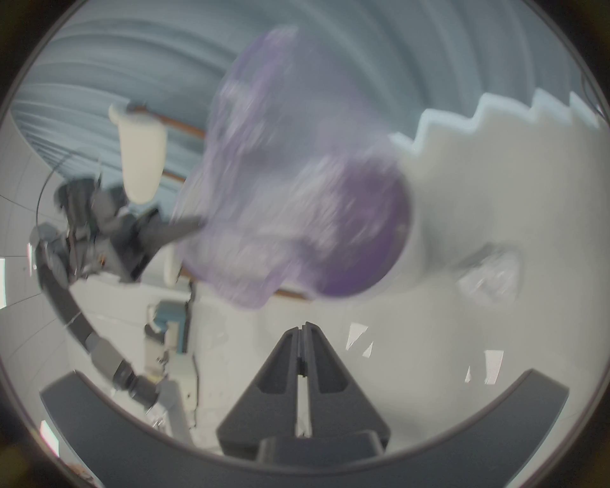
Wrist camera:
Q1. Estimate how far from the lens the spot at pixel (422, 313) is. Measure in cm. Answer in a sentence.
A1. Measured from the camera, the spot at pixel (422, 313) is 29.1cm away.

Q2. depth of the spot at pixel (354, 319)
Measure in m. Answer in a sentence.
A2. The spot at pixel (354, 319) appears at a camera distance of 0.412m.

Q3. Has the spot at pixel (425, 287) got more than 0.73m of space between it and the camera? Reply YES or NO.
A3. NO

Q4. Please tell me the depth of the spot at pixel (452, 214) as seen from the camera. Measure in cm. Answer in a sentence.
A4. Measured from the camera, the spot at pixel (452, 214) is 28.7cm away.

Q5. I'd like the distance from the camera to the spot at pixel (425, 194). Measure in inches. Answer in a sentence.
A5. Relative to the camera, the spot at pixel (425, 194) sits at a depth of 13.5in.

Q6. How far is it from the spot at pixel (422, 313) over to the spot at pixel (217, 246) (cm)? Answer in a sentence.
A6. Going straight from the spot at pixel (422, 313) to the spot at pixel (217, 246) covers 40.2cm.

